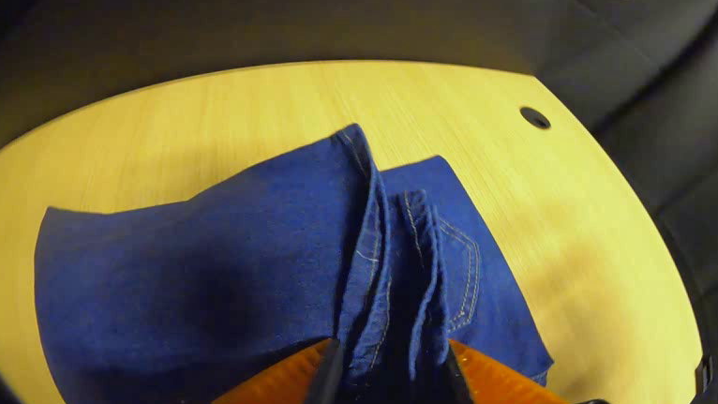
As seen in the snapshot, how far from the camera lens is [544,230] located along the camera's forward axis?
0.250 m

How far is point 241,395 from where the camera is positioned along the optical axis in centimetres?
8.2

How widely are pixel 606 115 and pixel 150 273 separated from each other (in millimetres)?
789

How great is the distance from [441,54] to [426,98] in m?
0.105

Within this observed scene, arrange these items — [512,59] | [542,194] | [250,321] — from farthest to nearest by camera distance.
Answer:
[512,59] > [542,194] > [250,321]

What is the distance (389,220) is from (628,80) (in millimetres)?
668

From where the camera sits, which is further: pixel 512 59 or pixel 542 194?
pixel 512 59

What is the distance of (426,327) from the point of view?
13.7cm

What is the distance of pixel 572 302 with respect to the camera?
0.204 meters

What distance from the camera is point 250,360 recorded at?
130 mm

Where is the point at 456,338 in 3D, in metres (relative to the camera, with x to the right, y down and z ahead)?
(0.055, 0.091, 0.152)

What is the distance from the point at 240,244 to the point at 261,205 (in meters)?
0.031

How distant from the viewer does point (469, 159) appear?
289 mm

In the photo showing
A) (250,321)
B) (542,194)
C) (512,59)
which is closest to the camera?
(250,321)

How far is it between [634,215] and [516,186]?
21.9 cm

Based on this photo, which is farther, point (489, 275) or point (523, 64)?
point (523, 64)

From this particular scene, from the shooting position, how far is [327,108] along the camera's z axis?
1.004ft

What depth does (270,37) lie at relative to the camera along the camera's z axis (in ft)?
0.889

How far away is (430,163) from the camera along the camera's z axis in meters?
0.248

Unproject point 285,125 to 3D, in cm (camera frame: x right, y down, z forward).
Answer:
(-7.4, -8.6, 28.3)

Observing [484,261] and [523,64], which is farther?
[523,64]

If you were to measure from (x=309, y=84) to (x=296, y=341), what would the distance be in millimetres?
302

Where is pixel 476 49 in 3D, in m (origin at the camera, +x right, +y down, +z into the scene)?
(0.162, -0.257, 0.361)
